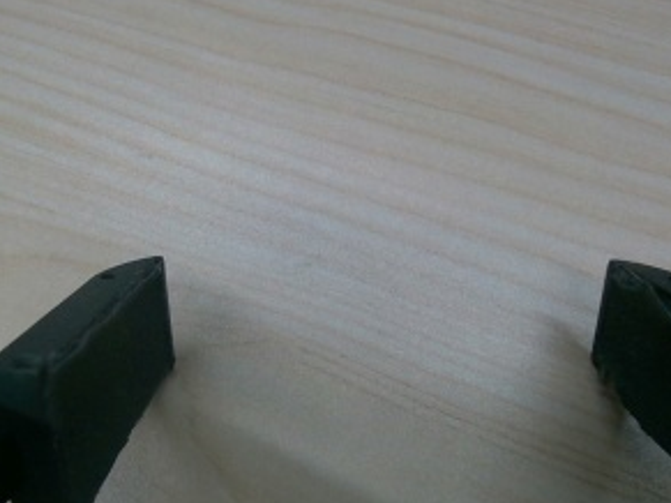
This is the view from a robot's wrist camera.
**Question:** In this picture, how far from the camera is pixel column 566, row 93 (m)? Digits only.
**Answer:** 0.144

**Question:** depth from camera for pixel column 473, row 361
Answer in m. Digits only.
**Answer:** 0.114

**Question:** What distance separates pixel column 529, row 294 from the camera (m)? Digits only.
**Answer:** 0.120

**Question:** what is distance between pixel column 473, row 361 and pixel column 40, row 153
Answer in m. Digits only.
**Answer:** 0.128

